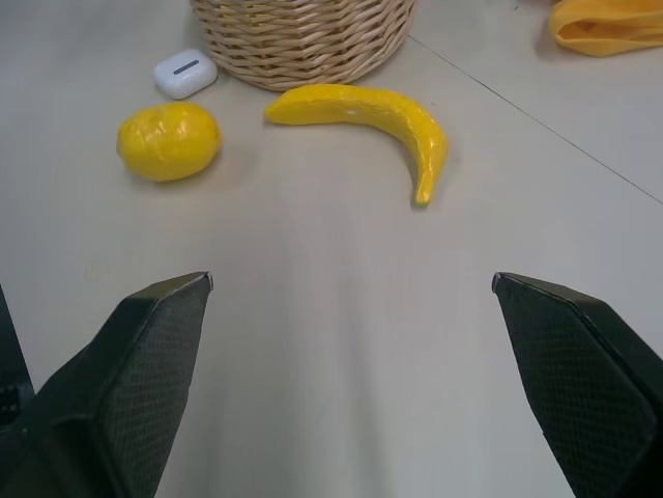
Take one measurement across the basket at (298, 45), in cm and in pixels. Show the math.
True size ≈ 16.6 cm
Endpoints: (207, 45), (399, 45)
Apparent size = 399 − 207 = 192 px
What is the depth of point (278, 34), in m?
0.31
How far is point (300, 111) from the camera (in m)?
0.32
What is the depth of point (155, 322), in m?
0.07
